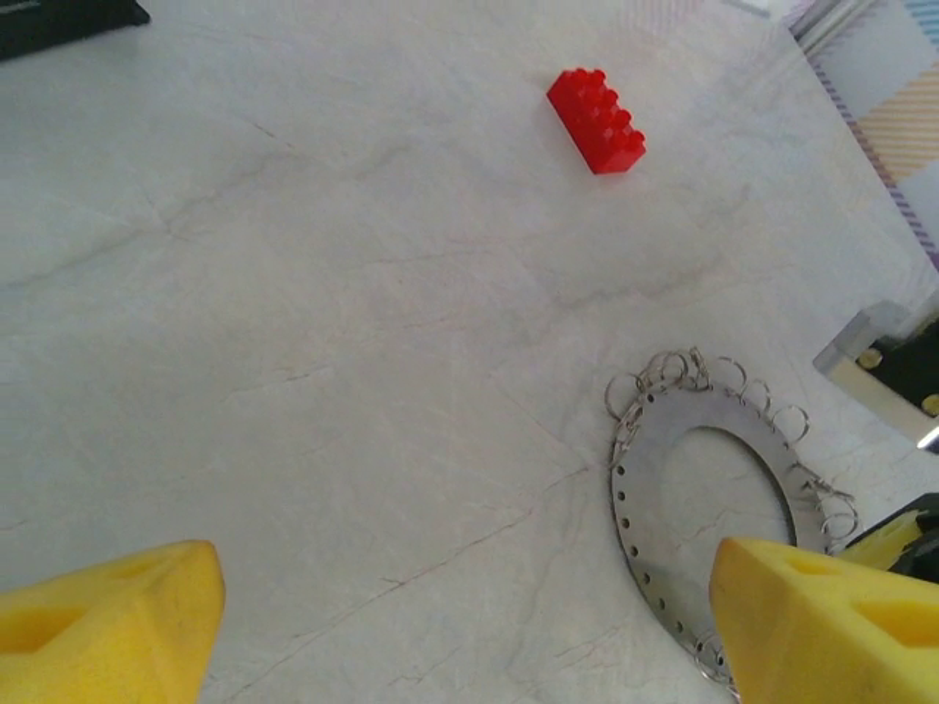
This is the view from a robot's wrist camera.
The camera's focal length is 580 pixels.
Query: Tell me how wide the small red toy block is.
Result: 3.3 centimetres.
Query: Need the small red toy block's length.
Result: 6.9 centimetres.
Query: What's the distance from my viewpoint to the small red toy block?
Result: 34.1 centimetres.
